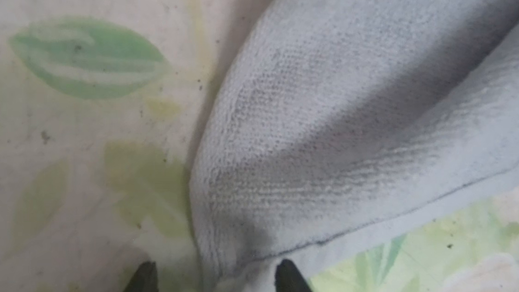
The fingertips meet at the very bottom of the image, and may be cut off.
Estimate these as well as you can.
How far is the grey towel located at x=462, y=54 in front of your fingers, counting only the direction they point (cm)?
about 3.6cm
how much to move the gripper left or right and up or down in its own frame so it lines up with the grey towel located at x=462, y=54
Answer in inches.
3.2in right and 2.2in up
